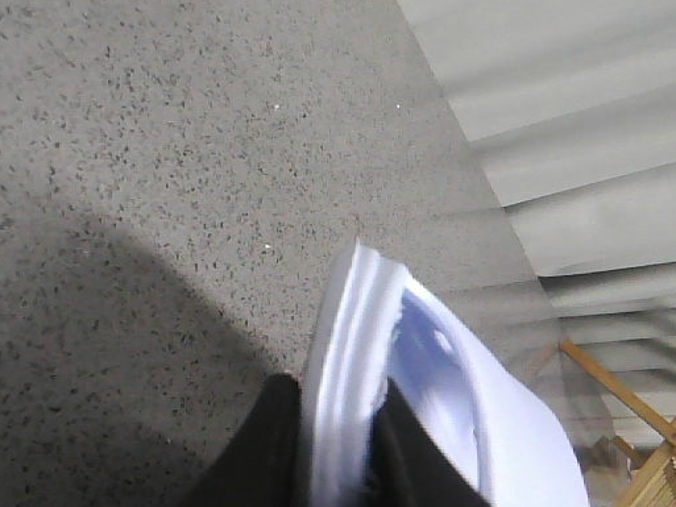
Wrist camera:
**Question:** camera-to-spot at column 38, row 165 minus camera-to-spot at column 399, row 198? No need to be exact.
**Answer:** Just about -28 cm.

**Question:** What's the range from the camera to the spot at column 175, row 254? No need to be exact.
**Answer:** Somewhere near 26 cm.

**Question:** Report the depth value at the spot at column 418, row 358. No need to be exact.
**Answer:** 14 cm, roughly.

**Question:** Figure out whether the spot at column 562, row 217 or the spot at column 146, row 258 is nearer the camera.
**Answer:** The spot at column 146, row 258.

